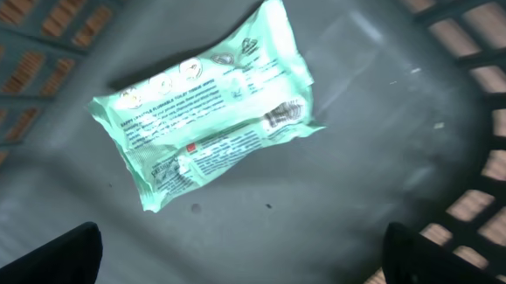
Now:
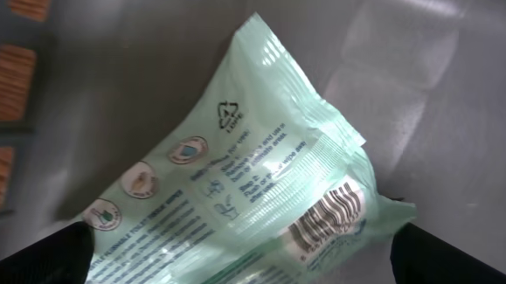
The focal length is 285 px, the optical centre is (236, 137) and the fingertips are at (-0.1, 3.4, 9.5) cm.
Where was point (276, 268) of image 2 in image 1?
[253, 132]
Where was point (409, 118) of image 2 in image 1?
[339, 86]
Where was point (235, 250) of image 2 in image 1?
[234, 119]
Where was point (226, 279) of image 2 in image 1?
[224, 134]
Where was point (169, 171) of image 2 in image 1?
[210, 67]
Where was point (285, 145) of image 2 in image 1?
[275, 69]
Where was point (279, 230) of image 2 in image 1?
[260, 112]
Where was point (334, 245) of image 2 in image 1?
[284, 129]
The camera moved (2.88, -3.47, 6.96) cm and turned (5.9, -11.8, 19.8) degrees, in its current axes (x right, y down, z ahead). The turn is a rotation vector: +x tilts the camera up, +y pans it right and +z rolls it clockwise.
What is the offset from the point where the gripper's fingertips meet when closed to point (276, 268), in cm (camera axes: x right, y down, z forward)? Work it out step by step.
In image 1: (253, 132)
Lens distortion: small
Corrected for the turn = (253, 132) rotated by (-5.9, 11.8, -19.8) degrees = (315, 145)
Disparity in y = 145 - 268 = -123 px
Pixels from centre = 145 - 137 = 8 px
Depth = (focal length · move down - pixels from centre · move ahead) / disparity = (285 · (-3.47) - 8 · 6.96) / (-123) = (-988.95 - 55.68) / (-123) = -1044.63 / (-123) = 8.5 cm
Right of the camera = (x - centre x) · depth / focal length = (276 - 236) · 8.5 / 285 = 1.2 cm
Down from the camera = (y - centre y) · depth / focal length = (268 - 137) · 8.5 / 285 = 3.9 cm
Offset = (right, down, depth) - fingertips = (1.2, 3.9, 8.5) - (-0.1, 3.4, 9.5) = (1.3, 0.5, -1.0) cm
Would the fingertips close on that exact spot? yes
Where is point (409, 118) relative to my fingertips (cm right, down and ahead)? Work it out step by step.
In image 1: (339, 86)
Lens distortion: small
Corrected for the turn = (339, 86) rotated by (-5.9, 11.8, -19.8) degrees = (386, 67)
Disparity in y = 67 - 118 = -51 px
Pixels from centre = 67 - 137 = -70 px
Depth = (focal length · move down - pixels from centre · move ahead) / disparity = (285 · (-3.47) - (-70) · 6.96) / (-51) = (-988.95 - (-487.2)) / (-51) = -501.75 / (-51) = 9.8 cm
Right of the camera = (x - centre x) · depth / focal length = (409 - 236) · 9.8 / 285 = 5.9 cm
Down from the camera = (y - centre y) · depth / focal length = (118 - 137) · 9.8 / 285 = -0.7 cm
Offset = (right, down, depth) - fingertips = (5.9, -0.7, 9.8) - (-0.1, 3.4, 9.5) = (6.0, -4.1, 0.3) cm
Would the fingertips close on that exact spot? no
